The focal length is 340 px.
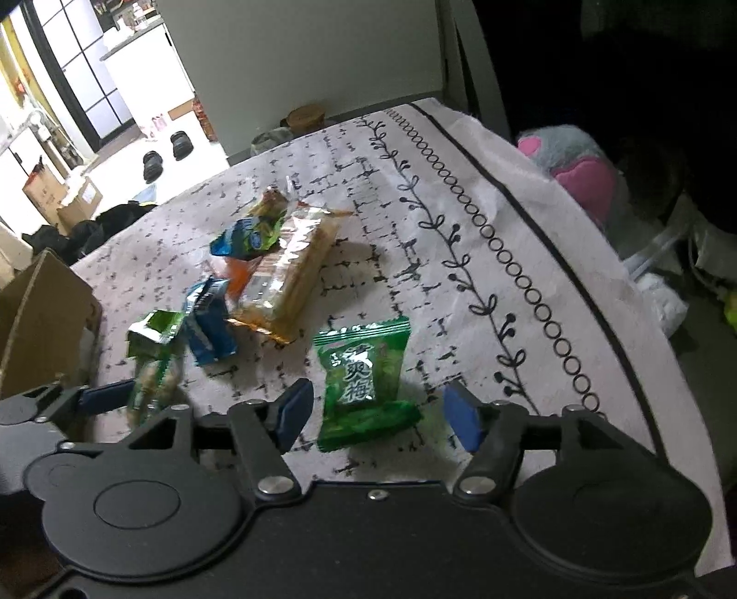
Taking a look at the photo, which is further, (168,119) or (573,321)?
(168,119)

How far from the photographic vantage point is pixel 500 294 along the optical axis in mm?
195

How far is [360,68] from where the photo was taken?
105.3cm

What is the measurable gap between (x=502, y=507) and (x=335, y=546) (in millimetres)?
30

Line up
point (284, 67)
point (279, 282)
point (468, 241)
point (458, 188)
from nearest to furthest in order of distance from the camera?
point (279, 282), point (468, 241), point (458, 188), point (284, 67)

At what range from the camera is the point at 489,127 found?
255mm

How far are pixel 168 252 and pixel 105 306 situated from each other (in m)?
0.101

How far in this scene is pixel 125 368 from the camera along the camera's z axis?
0.763ft

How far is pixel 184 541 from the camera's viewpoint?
37mm

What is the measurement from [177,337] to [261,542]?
233 mm

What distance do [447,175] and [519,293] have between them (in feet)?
0.388

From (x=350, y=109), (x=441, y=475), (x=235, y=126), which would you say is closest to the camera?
(x=441, y=475)

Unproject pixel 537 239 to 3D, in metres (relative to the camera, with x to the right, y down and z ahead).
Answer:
(0.102, -0.041, 0.202)

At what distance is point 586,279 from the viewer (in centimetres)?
17.8

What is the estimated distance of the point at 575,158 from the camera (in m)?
0.189

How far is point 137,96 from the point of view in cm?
159.9

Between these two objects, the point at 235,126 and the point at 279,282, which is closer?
the point at 279,282

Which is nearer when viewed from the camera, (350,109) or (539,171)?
(539,171)

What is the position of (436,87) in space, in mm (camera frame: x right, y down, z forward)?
(237, -882, 1186)

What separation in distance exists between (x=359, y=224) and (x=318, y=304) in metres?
0.074

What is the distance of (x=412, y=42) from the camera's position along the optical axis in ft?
3.301

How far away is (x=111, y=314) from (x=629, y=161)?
0.486 metres

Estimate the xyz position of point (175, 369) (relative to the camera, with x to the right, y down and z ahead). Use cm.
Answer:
(-14.7, 4.7, 21.6)
